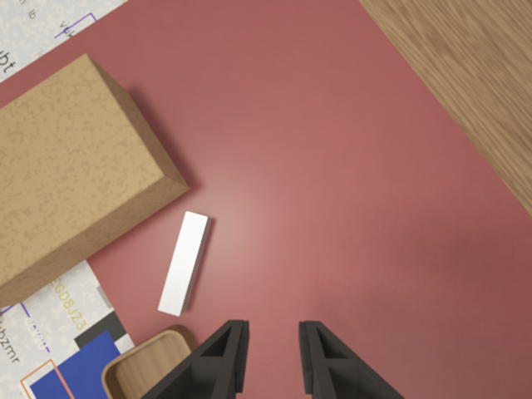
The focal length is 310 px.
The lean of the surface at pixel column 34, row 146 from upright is 90 degrees.
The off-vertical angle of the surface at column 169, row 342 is 90 degrees.
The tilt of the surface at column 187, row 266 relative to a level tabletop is 1 degree.
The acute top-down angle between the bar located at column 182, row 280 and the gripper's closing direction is 76 degrees.
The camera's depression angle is 83 degrees.
